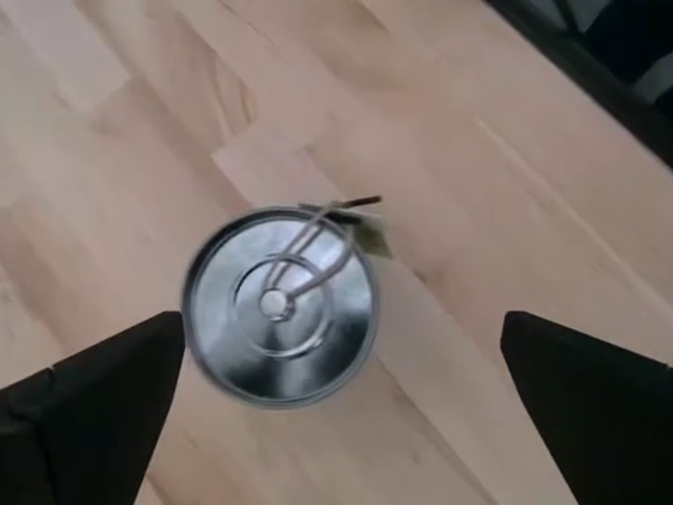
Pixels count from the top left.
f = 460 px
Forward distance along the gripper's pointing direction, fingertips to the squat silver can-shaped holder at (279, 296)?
Around 0.056 m.
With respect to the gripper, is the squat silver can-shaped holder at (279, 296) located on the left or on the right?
Left.
